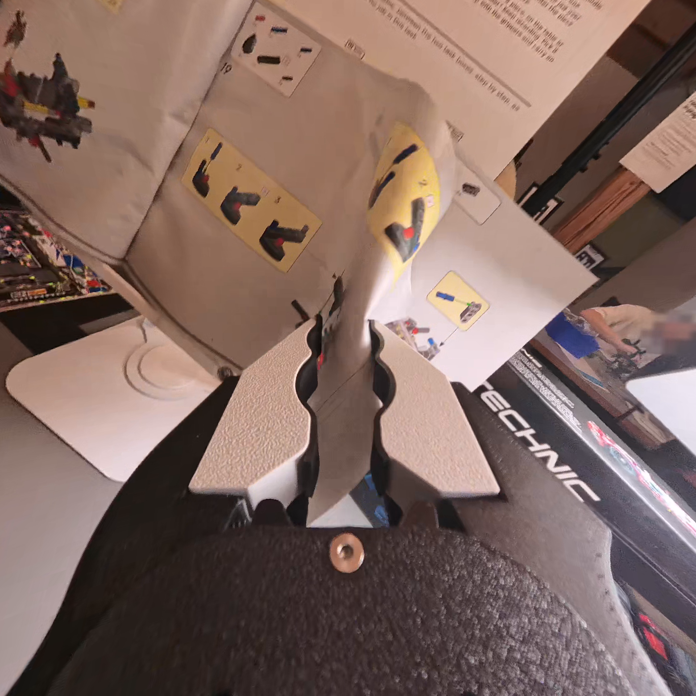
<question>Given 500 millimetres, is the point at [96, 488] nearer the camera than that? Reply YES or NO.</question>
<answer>YES</answer>
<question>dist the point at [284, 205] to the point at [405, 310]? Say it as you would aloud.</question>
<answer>one hundred millimetres</answer>
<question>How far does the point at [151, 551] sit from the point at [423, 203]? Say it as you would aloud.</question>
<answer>one hundred forty-nine millimetres</answer>
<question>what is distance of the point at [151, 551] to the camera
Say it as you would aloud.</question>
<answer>fifty-three millimetres</answer>
